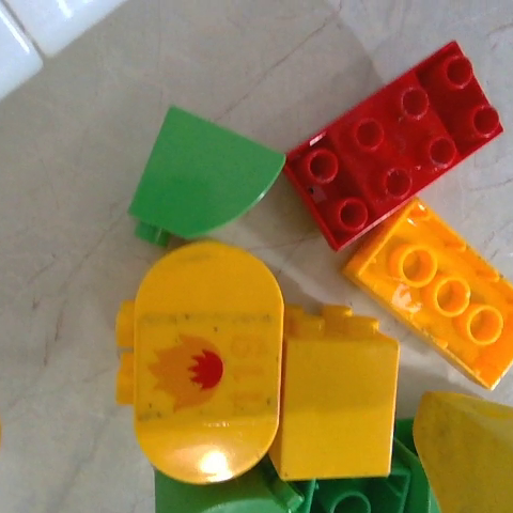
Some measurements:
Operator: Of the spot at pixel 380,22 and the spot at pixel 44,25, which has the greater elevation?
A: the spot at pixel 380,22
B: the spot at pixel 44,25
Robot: B
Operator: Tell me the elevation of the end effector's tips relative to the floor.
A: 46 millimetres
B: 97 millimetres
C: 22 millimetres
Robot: A
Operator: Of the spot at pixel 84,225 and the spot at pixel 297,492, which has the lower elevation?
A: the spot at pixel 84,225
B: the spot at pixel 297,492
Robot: A
